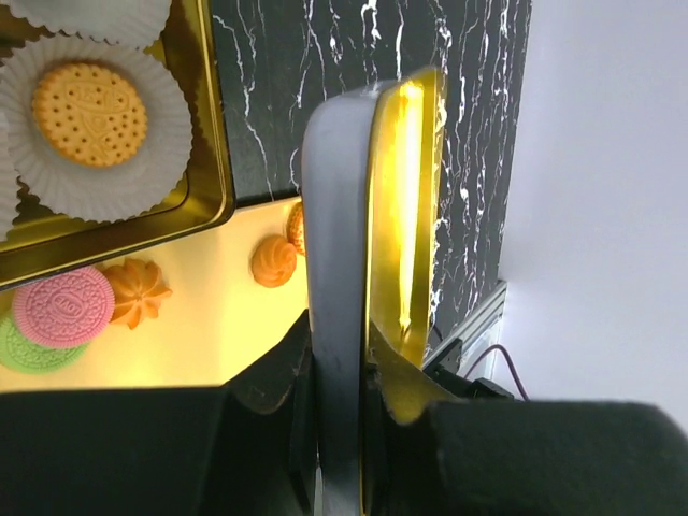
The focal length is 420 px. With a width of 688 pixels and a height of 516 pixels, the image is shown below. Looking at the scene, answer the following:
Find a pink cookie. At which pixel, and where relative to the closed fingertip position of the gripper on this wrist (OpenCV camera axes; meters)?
(62,306), offset (-0.140, 0.003, 0.058)

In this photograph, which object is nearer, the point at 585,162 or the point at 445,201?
the point at 445,201

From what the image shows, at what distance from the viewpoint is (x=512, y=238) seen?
2.597 ft

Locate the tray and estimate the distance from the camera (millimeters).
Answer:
[215, 333], 308 millimeters

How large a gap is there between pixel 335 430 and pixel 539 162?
72.5 cm

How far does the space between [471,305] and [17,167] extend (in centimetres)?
66.3

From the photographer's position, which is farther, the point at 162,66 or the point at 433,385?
the point at 162,66

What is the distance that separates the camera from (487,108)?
0.57 meters

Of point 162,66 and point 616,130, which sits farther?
point 616,130

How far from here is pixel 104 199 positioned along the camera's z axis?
8.14 inches

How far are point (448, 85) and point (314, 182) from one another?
45.2cm

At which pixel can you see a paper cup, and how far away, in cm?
[91, 16], 18.8 cm

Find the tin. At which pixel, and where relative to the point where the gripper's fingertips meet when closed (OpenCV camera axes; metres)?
(215,161), offset (-0.069, -0.074, 0.079)

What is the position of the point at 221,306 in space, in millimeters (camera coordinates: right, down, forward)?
(-90, 33, 306)

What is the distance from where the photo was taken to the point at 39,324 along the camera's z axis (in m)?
0.20

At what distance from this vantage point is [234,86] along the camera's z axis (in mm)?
271

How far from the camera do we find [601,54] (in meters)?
0.60

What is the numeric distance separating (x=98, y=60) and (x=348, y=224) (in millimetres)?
181

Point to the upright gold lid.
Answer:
(403, 194)

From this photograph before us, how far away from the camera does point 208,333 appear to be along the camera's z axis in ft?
0.99

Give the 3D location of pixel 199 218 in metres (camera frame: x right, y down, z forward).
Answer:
(-0.080, -0.024, 0.229)

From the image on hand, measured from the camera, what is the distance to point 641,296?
2.264 ft

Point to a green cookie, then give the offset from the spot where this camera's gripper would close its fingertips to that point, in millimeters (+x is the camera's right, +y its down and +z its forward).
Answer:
[22, 349], offset (-158, 24, 56)
